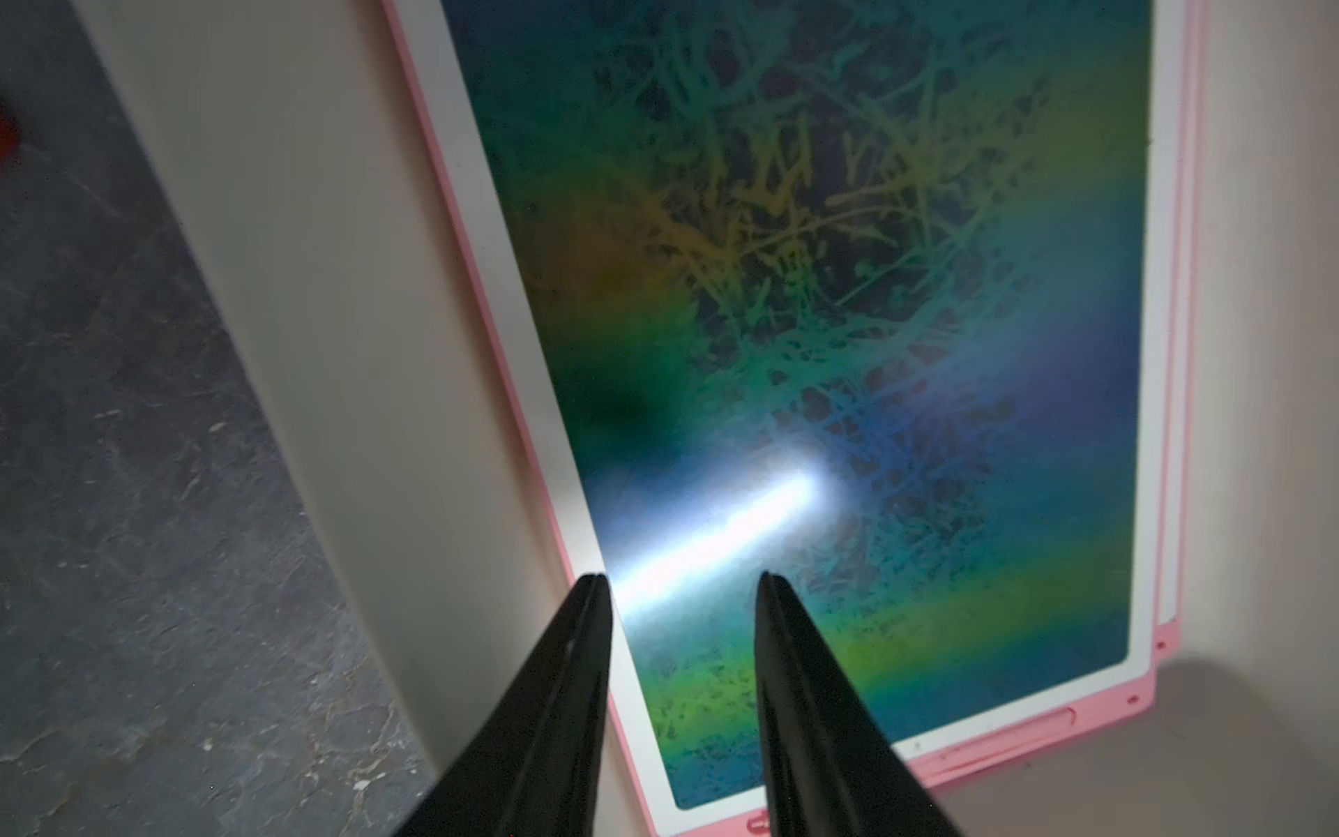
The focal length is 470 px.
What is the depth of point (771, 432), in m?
0.129
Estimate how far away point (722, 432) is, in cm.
12.8
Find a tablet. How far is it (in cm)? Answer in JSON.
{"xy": [825, 228], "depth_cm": 11.8}
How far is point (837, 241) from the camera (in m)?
0.119
